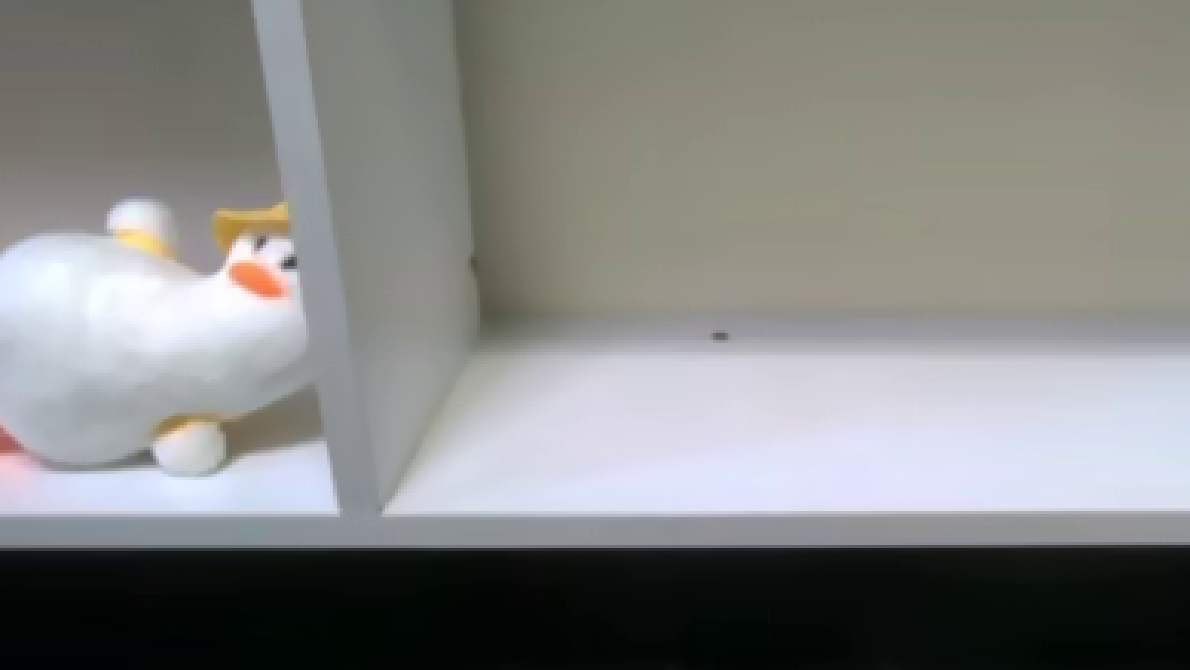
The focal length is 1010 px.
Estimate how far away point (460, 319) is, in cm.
42.3
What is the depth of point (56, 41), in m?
0.41
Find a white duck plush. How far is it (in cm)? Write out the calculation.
Location: (133, 350)
Opposite edges: (61, 234), (61, 463)
Apparent size = 463 - 234 = 229 px
Actual size ~ 7.5 cm
Distance from the camera = focal length * actual size / apparent size = 1010 * 7.5 / 229 = 33.1 cm
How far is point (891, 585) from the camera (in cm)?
44.3
